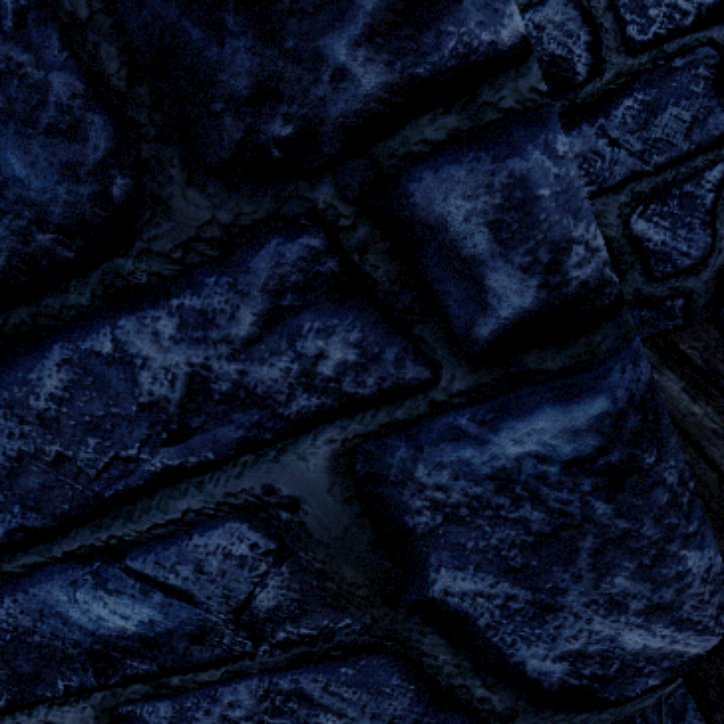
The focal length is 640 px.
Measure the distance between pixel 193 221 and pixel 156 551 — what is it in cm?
74

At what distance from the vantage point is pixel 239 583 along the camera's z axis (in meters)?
1.40

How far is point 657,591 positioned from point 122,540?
1.10m

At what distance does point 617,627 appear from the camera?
1466mm

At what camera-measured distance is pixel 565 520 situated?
134 cm

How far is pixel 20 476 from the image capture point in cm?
127

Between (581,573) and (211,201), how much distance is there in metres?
1.03

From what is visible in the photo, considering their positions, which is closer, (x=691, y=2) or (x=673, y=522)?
(x=673, y=522)

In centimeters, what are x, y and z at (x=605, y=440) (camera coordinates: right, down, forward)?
(43, 14, 128)

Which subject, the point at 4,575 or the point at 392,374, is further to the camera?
the point at 4,575

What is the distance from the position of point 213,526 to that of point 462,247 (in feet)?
2.48

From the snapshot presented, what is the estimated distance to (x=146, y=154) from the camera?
0.98 metres

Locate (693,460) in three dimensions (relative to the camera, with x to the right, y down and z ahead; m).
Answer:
(0.99, 0.28, 2.18)

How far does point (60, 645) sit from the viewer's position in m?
1.48

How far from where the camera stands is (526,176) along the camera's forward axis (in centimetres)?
105

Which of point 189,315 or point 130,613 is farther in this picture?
point 130,613

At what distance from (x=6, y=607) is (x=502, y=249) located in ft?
4.38

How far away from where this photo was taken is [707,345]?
261 cm

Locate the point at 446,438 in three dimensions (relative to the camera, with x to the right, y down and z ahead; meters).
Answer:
(0.15, 0.14, 1.25)

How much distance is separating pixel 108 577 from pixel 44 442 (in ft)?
1.17

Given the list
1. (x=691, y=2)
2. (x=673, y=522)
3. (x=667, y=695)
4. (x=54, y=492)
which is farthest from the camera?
(x=667, y=695)

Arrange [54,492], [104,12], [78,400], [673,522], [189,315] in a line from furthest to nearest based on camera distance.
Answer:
1. [673,522]
2. [54,492]
3. [78,400]
4. [189,315]
5. [104,12]

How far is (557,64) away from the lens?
244 cm
